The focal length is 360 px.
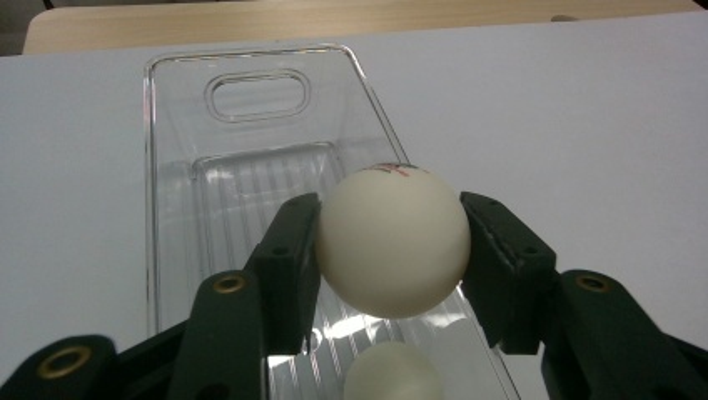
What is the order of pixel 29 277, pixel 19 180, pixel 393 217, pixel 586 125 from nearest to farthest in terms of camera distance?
pixel 393 217 < pixel 29 277 < pixel 19 180 < pixel 586 125

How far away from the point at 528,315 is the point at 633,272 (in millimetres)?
214

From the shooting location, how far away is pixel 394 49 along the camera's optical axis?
0.318 m

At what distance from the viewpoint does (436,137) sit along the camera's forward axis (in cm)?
26.7

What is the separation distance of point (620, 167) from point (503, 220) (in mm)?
267

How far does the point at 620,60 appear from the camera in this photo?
360mm

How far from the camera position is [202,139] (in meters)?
0.218

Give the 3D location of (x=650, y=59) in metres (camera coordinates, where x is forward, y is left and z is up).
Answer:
(0.369, -0.304, 0.145)

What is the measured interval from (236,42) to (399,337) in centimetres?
26.2

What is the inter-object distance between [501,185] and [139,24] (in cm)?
34.2

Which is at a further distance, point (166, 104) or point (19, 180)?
point (19, 180)

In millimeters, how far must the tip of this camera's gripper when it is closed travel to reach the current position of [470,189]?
149

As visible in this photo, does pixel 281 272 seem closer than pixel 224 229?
Yes

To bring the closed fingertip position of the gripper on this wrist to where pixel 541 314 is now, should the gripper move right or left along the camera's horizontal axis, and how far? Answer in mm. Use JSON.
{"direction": "right", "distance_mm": 26}

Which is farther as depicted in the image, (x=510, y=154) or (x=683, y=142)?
(x=683, y=142)

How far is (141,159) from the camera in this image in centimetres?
22.6

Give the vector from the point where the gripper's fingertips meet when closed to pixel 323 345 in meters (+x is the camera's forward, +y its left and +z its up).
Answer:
(0.068, 0.025, -0.066)

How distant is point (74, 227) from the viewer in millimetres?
197

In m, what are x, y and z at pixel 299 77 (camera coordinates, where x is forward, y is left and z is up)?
(0.201, 0.030, 0.068)

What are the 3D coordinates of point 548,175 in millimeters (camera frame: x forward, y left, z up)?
(262, -141, 18)

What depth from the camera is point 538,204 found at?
0.806ft

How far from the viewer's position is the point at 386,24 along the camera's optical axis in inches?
14.81

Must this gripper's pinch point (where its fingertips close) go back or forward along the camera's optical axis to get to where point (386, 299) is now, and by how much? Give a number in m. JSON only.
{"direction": "back", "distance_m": 0.038}

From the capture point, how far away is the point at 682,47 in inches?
15.38

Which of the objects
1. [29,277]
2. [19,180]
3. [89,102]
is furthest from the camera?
[89,102]

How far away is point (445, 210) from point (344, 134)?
7.51 inches

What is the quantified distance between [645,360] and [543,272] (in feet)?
0.061
